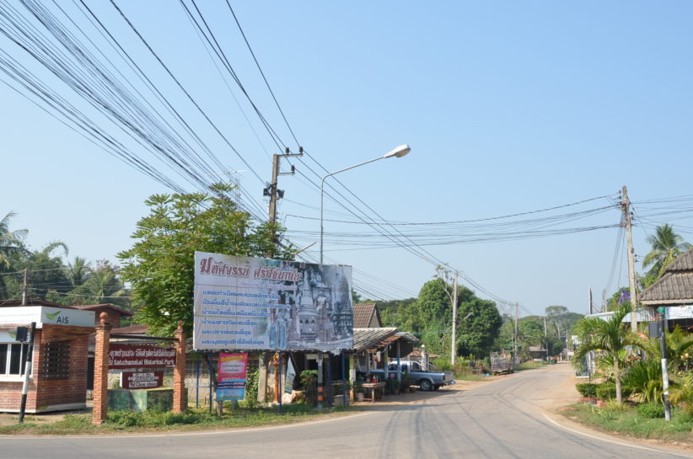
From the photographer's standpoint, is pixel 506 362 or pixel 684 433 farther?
pixel 506 362

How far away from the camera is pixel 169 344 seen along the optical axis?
938 inches

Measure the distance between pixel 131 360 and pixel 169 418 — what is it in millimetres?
2679

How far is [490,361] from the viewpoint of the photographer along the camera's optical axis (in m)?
67.4

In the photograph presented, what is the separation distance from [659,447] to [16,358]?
71.9 ft

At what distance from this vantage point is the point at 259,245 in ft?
77.6

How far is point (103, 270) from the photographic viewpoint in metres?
76.7

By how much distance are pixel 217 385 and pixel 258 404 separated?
4202 millimetres

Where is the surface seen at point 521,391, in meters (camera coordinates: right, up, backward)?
(9.94, -9.21, -34.51)

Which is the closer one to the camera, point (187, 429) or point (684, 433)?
point (684, 433)

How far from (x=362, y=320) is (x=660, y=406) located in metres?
31.2

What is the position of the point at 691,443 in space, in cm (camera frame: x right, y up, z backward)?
(789, -490, -1381)

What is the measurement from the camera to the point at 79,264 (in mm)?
72941

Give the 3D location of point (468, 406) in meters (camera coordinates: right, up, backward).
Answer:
(5.07, -7.38, -25.26)

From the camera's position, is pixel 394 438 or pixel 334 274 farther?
pixel 334 274

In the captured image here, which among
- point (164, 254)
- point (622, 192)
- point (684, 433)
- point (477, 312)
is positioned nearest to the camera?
point (684, 433)

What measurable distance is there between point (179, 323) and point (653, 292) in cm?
1694

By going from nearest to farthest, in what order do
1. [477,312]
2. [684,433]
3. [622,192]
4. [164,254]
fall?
[684,433] → [164,254] → [622,192] → [477,312]

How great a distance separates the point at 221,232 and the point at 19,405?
999 cm

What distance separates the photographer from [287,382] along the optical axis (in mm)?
27542

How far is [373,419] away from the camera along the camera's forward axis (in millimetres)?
20653

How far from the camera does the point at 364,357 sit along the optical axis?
39.0 metres

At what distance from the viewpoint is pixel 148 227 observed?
863 inches
